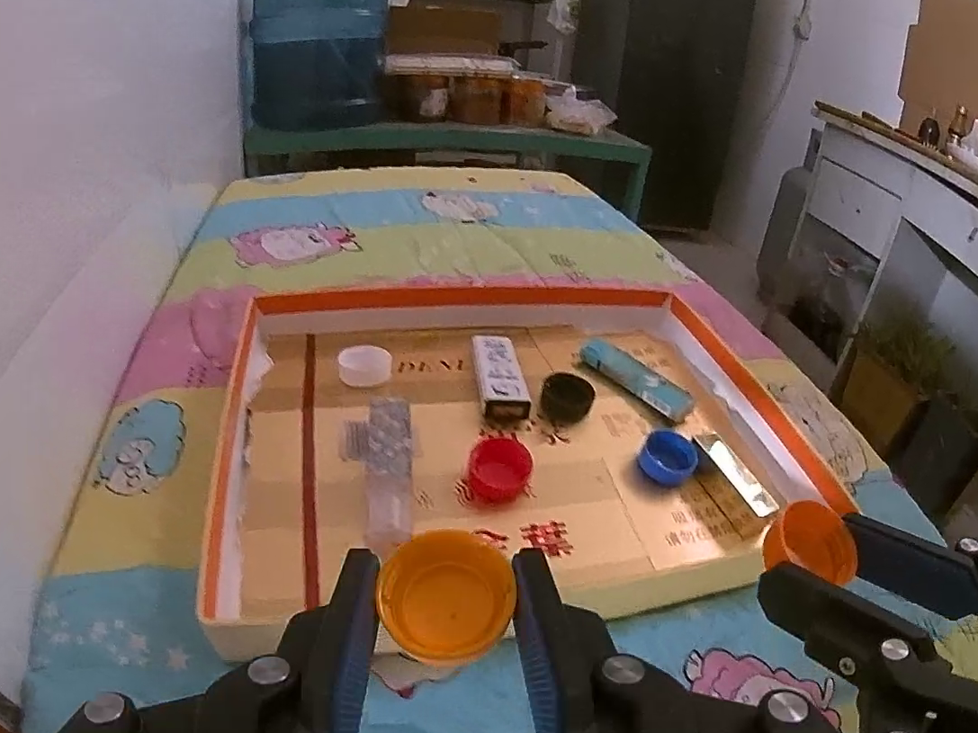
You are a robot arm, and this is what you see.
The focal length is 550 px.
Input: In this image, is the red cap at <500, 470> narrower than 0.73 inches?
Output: no
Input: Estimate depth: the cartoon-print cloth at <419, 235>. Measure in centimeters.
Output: 50.7
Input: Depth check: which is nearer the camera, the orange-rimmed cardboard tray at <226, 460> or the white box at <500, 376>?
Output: orange-rimmed cardboard tray
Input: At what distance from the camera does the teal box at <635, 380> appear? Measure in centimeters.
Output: 32.0
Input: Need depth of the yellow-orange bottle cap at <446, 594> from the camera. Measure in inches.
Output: 4.8
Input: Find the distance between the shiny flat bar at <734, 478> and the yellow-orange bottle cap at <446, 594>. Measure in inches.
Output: 7.8
